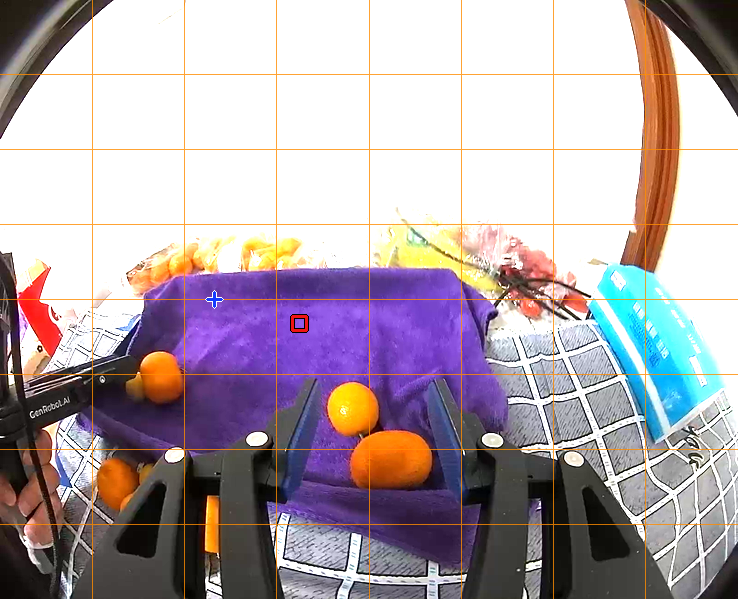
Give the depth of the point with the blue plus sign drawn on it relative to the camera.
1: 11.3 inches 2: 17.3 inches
1

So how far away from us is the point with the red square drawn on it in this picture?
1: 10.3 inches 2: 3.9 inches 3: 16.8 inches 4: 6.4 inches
1

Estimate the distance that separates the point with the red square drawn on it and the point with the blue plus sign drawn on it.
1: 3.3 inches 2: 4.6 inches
2

